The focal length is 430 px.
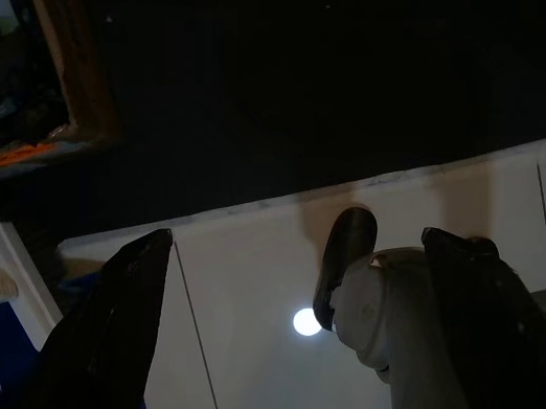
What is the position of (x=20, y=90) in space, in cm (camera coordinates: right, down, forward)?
(-32.0, -14.5, 53.7)

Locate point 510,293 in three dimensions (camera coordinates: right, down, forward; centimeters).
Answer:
(4.3, 1.6, 7.7)

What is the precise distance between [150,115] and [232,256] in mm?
253

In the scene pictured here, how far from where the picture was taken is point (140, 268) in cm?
8.8

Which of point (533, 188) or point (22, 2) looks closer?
point (22, 2)

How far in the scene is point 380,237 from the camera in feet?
2.21

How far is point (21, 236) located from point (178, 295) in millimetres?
257

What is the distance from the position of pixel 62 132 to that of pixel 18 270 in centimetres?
24.6

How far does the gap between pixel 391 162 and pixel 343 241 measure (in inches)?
5.59

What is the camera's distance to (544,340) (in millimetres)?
69

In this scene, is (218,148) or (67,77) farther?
(218,148)

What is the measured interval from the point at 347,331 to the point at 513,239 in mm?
442

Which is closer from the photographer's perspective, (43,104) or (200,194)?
(43,104)

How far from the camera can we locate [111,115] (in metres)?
0.62

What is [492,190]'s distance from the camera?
669 millimetres

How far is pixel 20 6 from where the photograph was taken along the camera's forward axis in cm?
51.7

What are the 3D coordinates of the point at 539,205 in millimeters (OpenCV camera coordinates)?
(422, 2, 670)

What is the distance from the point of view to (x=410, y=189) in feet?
2.19

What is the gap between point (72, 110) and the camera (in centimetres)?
50.5

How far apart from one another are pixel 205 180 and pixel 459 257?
591 mm

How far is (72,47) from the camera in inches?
22.06
